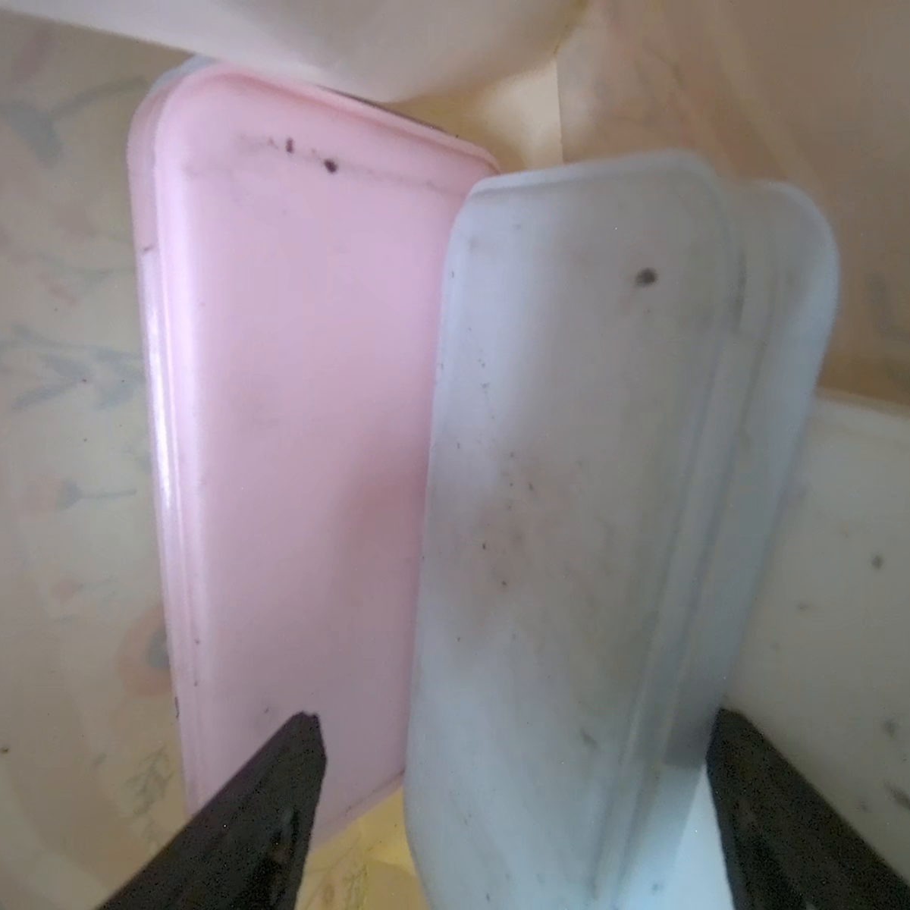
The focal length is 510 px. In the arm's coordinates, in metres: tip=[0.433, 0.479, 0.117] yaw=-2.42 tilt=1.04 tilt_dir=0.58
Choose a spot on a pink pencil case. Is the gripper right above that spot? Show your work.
Pink pencil case: at (290, 394)
Going straight down, the gripper lands at: (571, 713)
Error right in the image ~ -0.061 m
Error up in the image ~ 0.052 m
Image right, in the arm's axes = (cos(yaw), sin(yaw)) = (cos(-2.42), sin(-2.42)) = (-0.751, -0.661)
Image up, in the arm's axes = (-sin(yaw), cos(yaw)) = (0.661, -0.751)
Move = error right * image right + error up * image up = -0.061 * (-0.751, -0.661) + 0.052 * (0.661, -0.751) = (0.080, 0.001) m
Target = tip + move = (0.433, 0.479) + (0.080, 0.001) = (0.513, 0.480) m
Distance to move = sqrt(0.080**2 + 0.001**2) = 0.080 m
Lined up (within 0.02 m)? 0.080 >= 0.02, so no
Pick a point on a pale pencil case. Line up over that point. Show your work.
Pale pencil case: at (581, 433)
Going straight down, the gripper lands at: (571, 713)
Error right in the image ~ -0.008 m
Error up in the image ~ 0.051 m
Image right, in the arm's axes = (cos(yaw), sin(yaw)) = (cos(-2.42), sin(-2.42)) = (-0.751, -0.661)
Image up, in the arm's axes = (-sin(yaw), cos(yaw)) = (0.661, -0.751)
Move = error right * image right + error up * image up = -0.008 * (-0.751, -0.661) + 0.051 * (0.661, -0.751) = (0.040, -0.033) m
Target = tip + move = (0.433, 0.479) + (0.040, -0.033) = (0.473, 0.446) m
Distance to move = sqrt(0.040**2 + (-0.033)**2) = 0.052 m
Lined up to begin with (within 0.02 m)? 0.052 >= 0.02, so no
